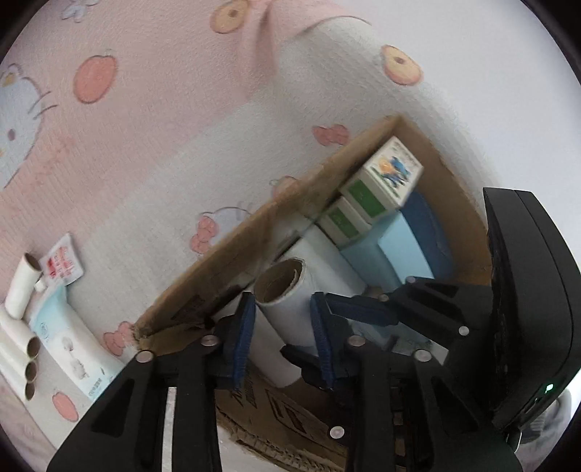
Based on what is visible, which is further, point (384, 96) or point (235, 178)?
point (235, 178)

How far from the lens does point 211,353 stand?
0.076m

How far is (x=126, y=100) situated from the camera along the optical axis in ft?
0.644

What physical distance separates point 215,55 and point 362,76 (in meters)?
0.216

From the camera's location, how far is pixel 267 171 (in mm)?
329

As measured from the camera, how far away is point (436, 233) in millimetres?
233

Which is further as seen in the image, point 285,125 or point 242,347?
point 285,125

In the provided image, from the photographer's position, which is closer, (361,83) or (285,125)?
(361,83)

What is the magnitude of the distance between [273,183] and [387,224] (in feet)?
0.636

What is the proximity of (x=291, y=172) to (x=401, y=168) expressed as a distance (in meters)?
0.187

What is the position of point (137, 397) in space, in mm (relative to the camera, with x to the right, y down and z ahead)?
(-50, 52, 48)

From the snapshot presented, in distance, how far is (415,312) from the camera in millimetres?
86

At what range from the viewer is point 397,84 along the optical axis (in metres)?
0.185

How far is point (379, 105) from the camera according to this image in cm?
21.5

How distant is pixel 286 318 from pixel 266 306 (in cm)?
1.4

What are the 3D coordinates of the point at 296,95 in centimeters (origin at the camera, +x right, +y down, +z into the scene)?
(1.4, -21.6, 27.8)

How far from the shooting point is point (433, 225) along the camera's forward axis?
232mm

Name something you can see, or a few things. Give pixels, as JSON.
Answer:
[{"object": "red-and-white sachet", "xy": [61, 267]}]
